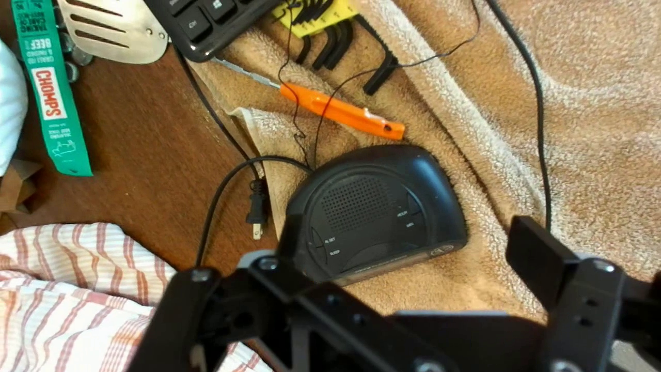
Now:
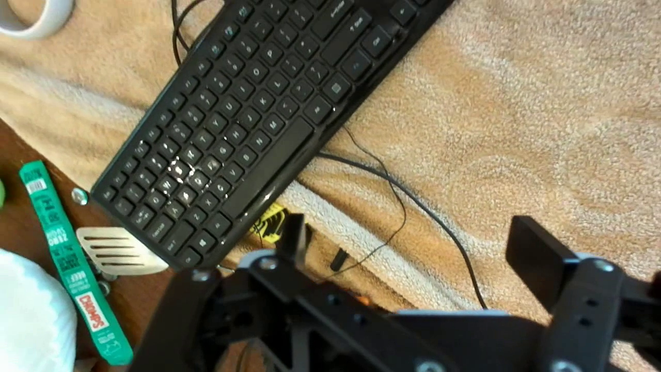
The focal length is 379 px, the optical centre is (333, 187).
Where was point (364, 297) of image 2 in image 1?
[400, 126]
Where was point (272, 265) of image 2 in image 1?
on the gripper
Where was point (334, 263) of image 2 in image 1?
[372, 80]
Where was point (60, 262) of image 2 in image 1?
[22, 19]
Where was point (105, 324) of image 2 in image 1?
[62, 115]
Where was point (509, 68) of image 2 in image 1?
out of view
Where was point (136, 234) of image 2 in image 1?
out of view
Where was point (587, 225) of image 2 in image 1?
out of view
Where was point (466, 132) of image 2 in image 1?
out of view
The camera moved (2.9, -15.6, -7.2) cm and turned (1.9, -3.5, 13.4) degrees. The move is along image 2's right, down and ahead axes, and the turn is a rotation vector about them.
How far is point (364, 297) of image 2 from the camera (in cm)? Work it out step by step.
Match in image 1: (400, 126)
Lens distortion: small
Corrected for the turn = (400, 126) rotated by (-1.9, 3.5, -13.4) degrees = (409, 121)
Disparity in y = 121 - 297 = -176 px
Pixels from centre = 121 - 187 = -66 px
Depth = (focal length * move down - pixels from centre * move ahead) / disparity = (379 * (-15.6) - (-66) * (-7.2)) / (-176) = (-5912.4 - 475.2) / (-176) = -6387.6 / (-176) = 36.3 cm
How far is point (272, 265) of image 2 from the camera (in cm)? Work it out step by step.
Match in image 1: it moves with the camera, so can't triangulate
Estimated depth: about 11.3 cm
